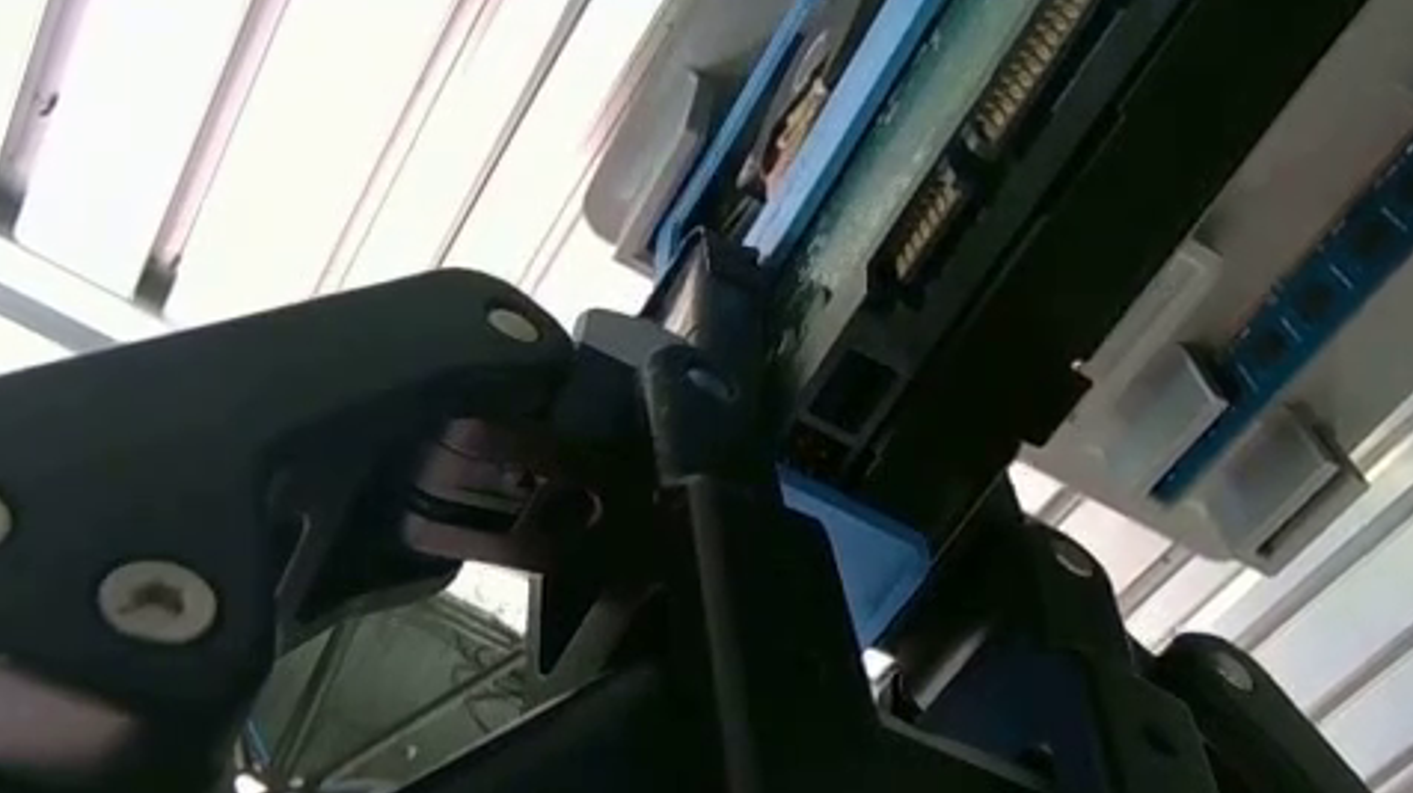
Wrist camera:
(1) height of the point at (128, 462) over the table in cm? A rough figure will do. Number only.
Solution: 21
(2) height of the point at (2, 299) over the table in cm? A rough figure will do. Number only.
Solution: 0
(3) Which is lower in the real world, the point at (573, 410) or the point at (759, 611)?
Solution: point at (573, 410)
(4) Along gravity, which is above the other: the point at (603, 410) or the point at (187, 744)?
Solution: point at (187, 744)
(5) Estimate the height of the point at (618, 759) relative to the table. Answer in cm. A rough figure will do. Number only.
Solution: 22
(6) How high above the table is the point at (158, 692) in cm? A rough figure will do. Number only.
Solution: 23
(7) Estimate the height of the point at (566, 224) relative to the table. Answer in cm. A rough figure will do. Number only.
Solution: 0
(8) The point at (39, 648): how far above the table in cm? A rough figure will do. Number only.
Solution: 23
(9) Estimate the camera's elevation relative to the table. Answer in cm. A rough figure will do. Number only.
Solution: 28
